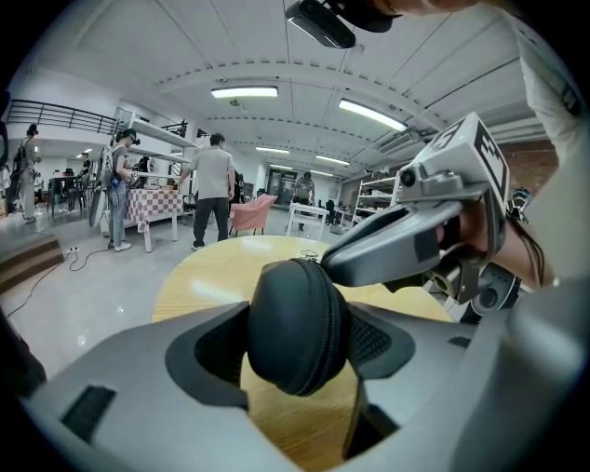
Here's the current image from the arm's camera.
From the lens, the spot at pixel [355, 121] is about 2.471 m away.
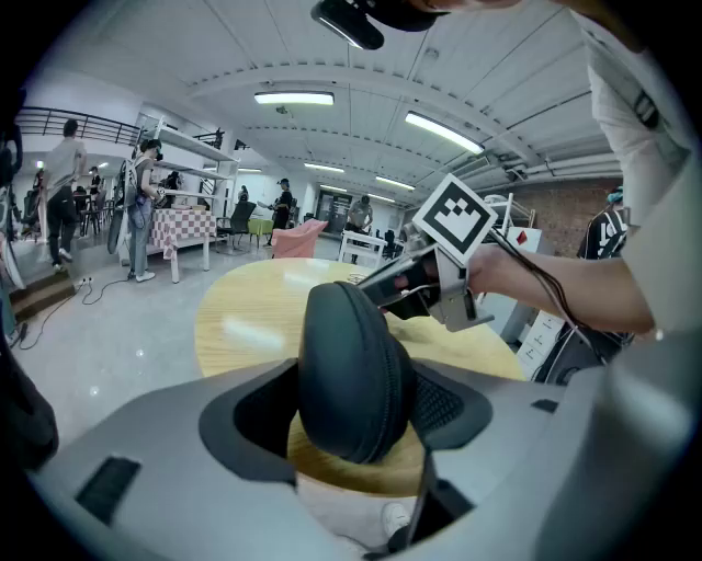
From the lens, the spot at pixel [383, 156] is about 3.524 m away.
